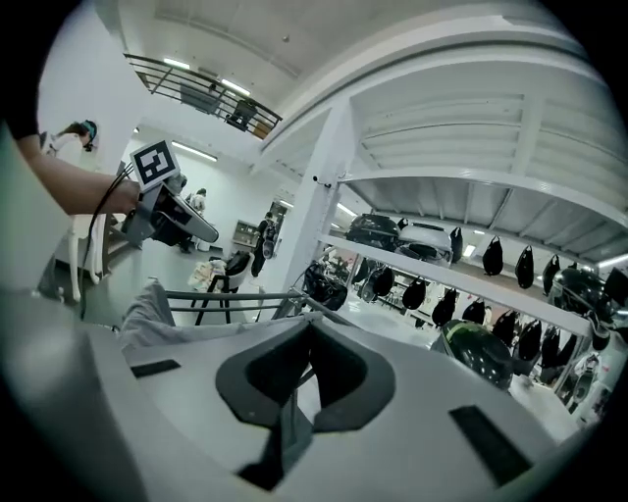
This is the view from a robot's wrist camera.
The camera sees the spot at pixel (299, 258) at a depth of 40.0 in.
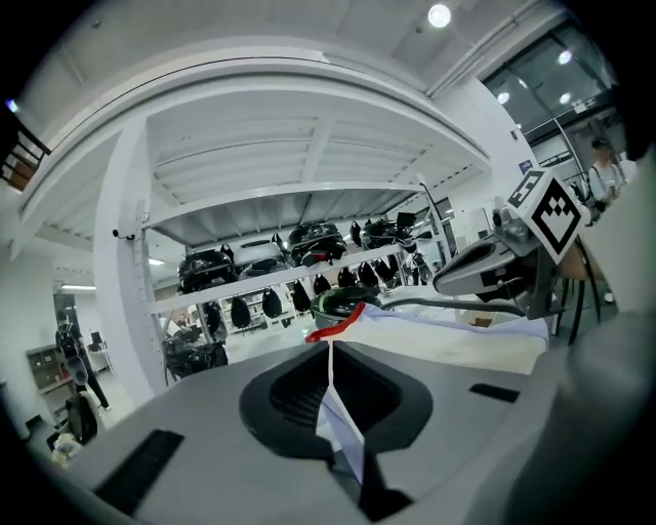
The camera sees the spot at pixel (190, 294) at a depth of 21.5 in.
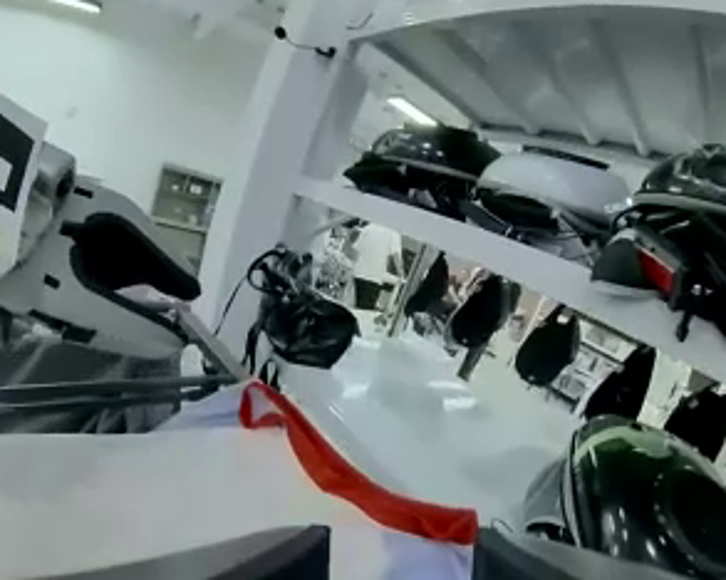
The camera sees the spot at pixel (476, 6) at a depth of 23.9 in.
